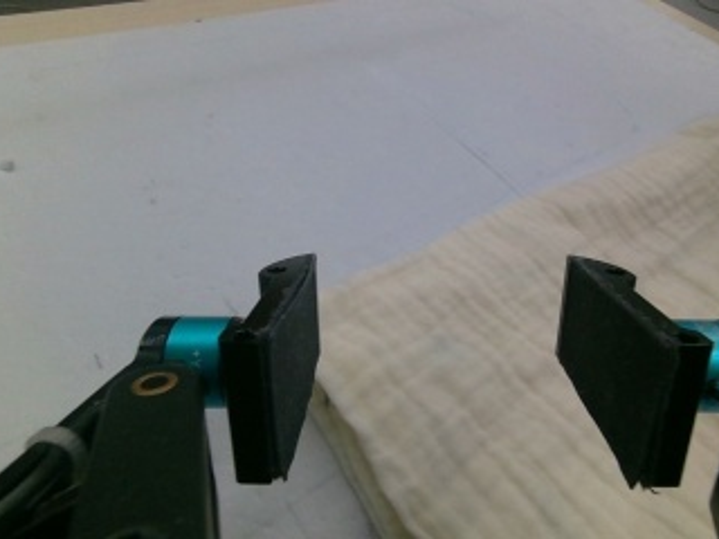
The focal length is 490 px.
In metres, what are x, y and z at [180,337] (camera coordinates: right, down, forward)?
(-0.028, 0.011, 0.080)

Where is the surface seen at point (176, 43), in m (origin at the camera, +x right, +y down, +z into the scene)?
(-0.102, -0.127, 0.278)

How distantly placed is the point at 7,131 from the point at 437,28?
26.4cm

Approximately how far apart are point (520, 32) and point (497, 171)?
18.2 cm

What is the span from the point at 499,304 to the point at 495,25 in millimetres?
268

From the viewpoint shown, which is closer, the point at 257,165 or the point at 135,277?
the point at 135,277

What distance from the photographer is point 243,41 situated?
290 millimetres

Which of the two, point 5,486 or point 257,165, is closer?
point 5,486

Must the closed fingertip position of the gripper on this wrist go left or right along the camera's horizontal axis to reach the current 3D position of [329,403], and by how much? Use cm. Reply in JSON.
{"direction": "left", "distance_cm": 2.7}

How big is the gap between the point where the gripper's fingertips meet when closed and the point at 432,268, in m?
0.072

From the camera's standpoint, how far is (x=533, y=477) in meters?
0.144

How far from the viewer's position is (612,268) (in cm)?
9.3

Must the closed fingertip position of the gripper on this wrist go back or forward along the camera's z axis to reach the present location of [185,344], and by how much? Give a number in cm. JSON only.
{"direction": "back", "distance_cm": 3.3}

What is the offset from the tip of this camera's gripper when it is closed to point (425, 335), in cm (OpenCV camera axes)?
(0.5, 1.6, 5.5)

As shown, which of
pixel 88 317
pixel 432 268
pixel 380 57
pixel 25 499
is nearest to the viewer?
pixel 25 499

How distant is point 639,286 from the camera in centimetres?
20.2

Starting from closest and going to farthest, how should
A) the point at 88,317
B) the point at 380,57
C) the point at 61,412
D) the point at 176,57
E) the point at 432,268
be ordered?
the point at 61,412, the point at 88,317, the point at 432,268, the point at 176,57, the point at 380,57

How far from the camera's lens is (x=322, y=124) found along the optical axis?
0.807ft

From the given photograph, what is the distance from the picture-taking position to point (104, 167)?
207mm

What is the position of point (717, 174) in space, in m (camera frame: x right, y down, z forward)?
(0.202, -0.054, 0.259)

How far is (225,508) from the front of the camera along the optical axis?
0.130 m

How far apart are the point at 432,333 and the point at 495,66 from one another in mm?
224

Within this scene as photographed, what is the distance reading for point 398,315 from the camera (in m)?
0.167

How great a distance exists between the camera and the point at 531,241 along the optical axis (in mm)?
206

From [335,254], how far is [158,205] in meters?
0.073

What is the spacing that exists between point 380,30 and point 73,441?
320mm
